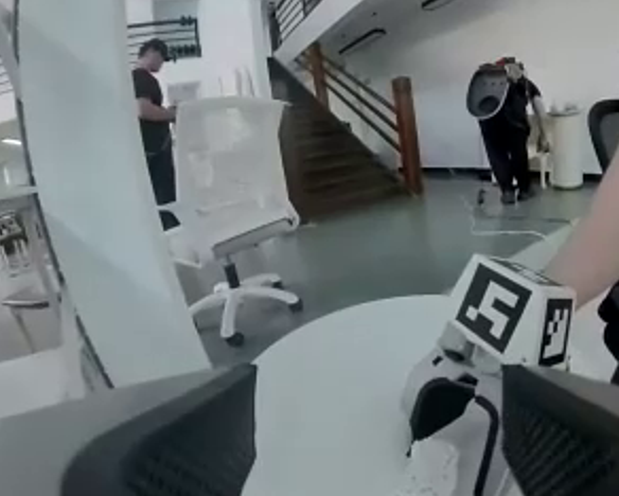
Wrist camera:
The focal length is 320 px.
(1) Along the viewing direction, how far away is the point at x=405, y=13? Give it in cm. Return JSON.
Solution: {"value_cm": 361.3}
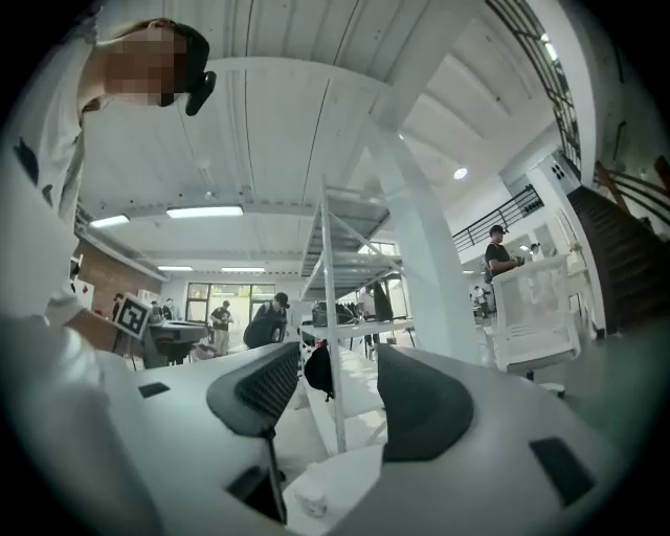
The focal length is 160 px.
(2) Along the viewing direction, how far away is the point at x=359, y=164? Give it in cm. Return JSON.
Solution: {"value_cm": 166.1}
